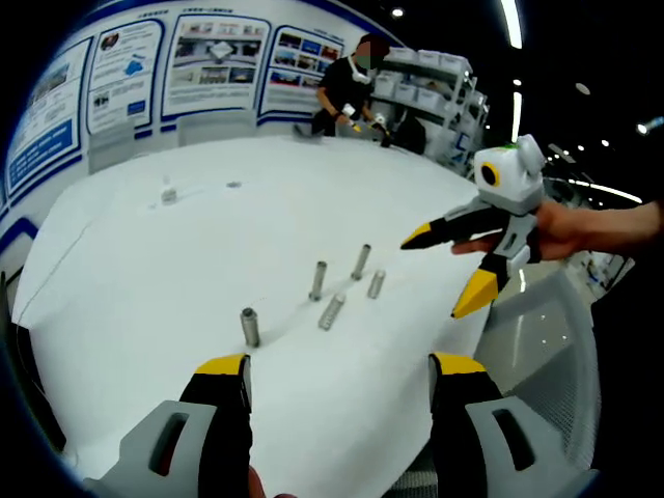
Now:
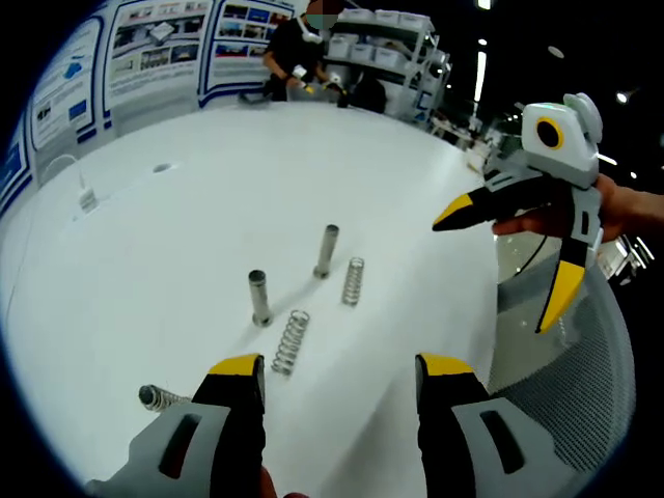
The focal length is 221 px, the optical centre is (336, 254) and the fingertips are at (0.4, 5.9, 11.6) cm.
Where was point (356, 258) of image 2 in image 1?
[380, 271]
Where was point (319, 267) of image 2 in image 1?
[354, 272]
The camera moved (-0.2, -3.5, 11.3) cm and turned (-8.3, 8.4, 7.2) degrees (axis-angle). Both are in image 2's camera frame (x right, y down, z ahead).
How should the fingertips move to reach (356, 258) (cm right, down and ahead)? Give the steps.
Match in image 1: (380, 271)
Lens distortion: small
Corrected for the turn = (380, 271) rotated by (8.3, -8.4, -7.2) degrees = (347, 235)
Parallax in y = 235 - 258 = -23 px
Pixels from centre = 235 - 254 = -19 px
Depth = (focal length * move down - pixels from centre * move ahead) / parallax = (221 * (-3.5) - (-19) * 11.3) / (-23) = (-773.5 - (-214.7)) / (-23) = -558.8 / (-23) = 24.3 cm
Right of the camera = (x - centre x) * depth / focal length = (356 - 336) * 24.3 / 221 = 2.2 cm
Down from the camera = (y - centre y) * depth / focal length = (258 - 254) * 24.3 / 221 = 0.4 cm
Offset = (right, down, depth) - fingertips = (2.2, 0.4, 24.3) - (0.4, 5.9, 11.6) = (1.8, -5.5, 12.7) cm
Between the fingers? no
